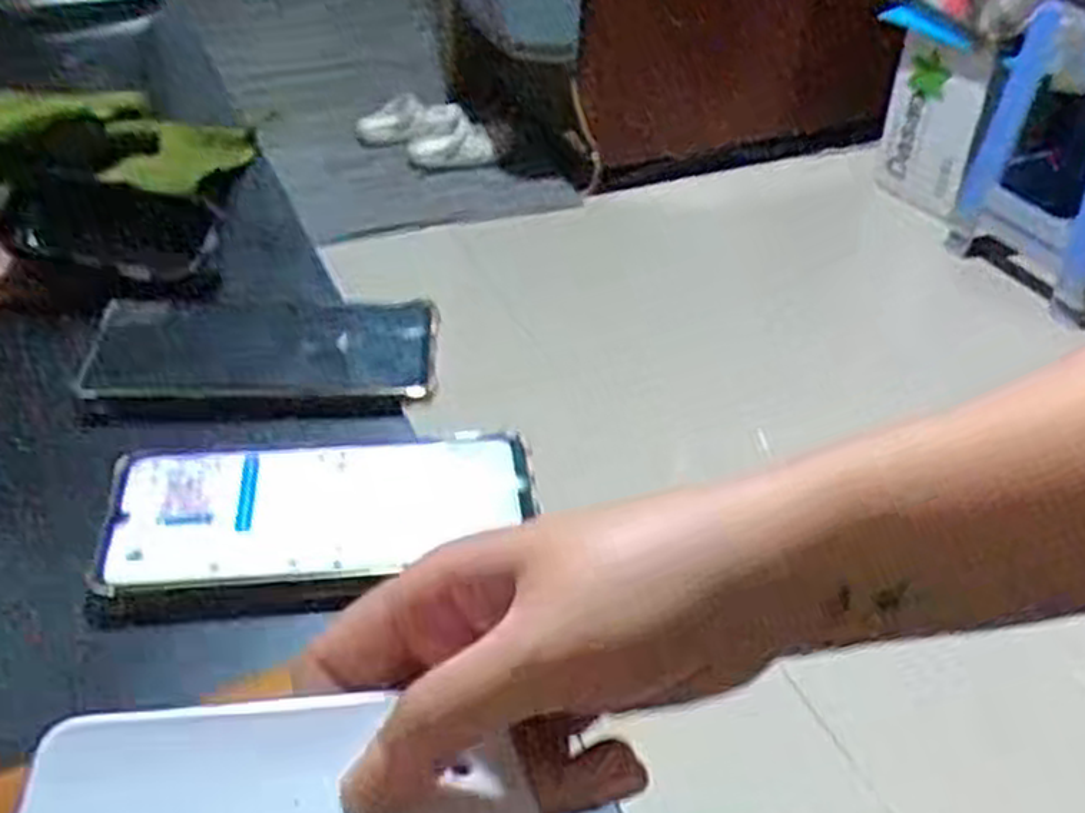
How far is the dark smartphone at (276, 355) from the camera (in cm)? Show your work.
Edge pixels: (88, 350), (434, 348)
Physical span across the line of sight ≈ 16.3 cm
Span in the image = √((434 − 88)² + (350 − 348)²) = 346 px
Focal length ≈ 1100 px
Distance = focal length × physical span / span in the image = 1100 × 16.3 / 346 = 51.8 cm
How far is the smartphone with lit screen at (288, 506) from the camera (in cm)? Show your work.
Edge pixels: (104, 530), (536, 500)
Physical span across the line of sight ≈ 17.1 cm
Span in the image = √((536 − 104)² + (530 − 500)²) = 433 px
Distance = focal length × physical span / span in the image = 1100 × 17.1 / 433 = 43.4 cm
